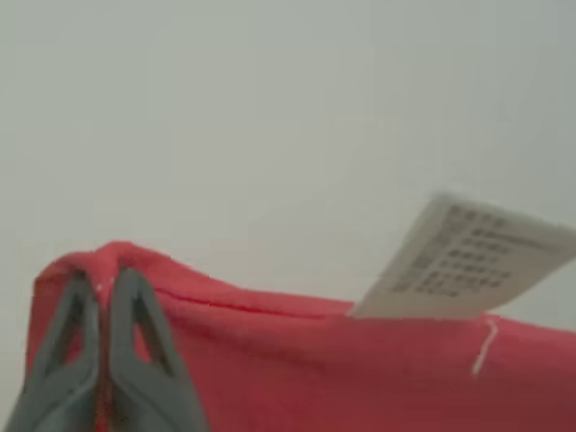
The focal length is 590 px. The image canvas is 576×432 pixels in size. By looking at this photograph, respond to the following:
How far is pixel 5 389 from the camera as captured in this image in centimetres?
28.1

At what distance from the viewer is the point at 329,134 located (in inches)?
16.14

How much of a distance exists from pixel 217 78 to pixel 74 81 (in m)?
0.086

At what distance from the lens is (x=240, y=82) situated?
1.191 ft

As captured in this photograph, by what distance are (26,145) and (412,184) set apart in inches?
10.34

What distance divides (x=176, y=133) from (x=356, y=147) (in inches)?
5.34

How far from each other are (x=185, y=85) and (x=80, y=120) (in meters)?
0.067

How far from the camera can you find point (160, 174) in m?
0.334

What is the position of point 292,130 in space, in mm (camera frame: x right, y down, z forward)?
(1, -53, 389)

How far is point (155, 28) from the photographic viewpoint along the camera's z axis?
13.02 inches

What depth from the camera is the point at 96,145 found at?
31.0 centimetres

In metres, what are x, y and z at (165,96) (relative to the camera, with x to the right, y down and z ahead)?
(-0.067, -0.068, 0.334)

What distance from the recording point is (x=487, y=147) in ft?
1.556

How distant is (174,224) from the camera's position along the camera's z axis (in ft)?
1.117
